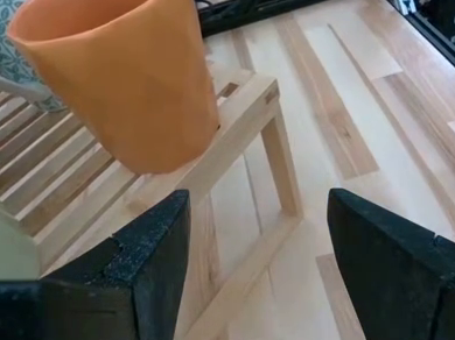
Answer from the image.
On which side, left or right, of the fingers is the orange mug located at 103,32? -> Hmm, left.
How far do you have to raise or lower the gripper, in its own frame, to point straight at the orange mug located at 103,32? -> The gripper should go 4.5 cm up.
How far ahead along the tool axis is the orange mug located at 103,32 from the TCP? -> 6.0 cm along the approach axis.
